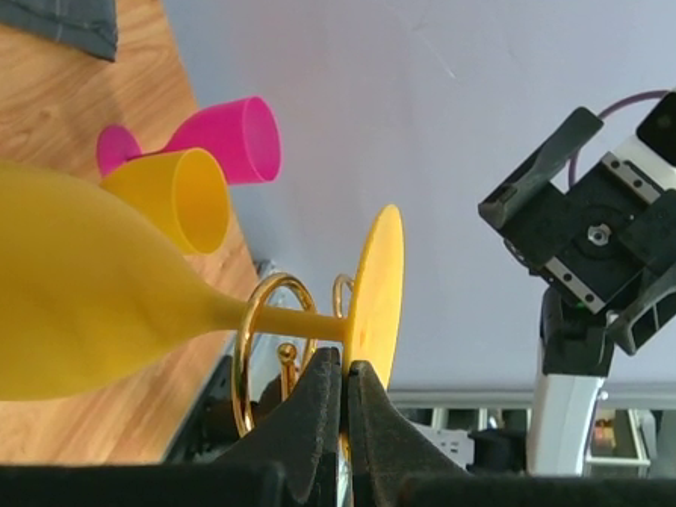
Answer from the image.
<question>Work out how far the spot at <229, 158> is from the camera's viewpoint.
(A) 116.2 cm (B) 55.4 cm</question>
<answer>(B)</answer>
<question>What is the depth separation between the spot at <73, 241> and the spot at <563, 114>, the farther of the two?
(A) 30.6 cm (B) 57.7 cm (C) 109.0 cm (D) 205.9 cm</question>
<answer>(B)</answer>
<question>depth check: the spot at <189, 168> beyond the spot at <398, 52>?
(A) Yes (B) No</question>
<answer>(B)</answer>
